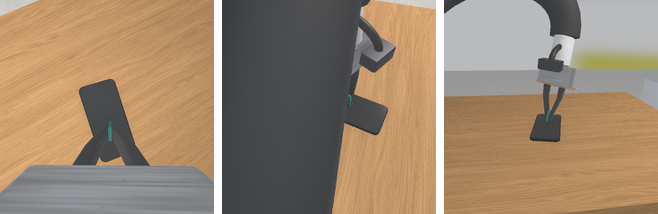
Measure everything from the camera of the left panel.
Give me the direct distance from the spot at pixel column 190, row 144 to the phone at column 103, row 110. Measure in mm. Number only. 210
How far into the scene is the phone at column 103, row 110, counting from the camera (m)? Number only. 0.151
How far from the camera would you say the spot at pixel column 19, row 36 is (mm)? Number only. 148
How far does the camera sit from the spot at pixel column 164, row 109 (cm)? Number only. 17.1
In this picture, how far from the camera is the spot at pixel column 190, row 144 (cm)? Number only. 17.5
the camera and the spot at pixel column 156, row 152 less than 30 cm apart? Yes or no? yes
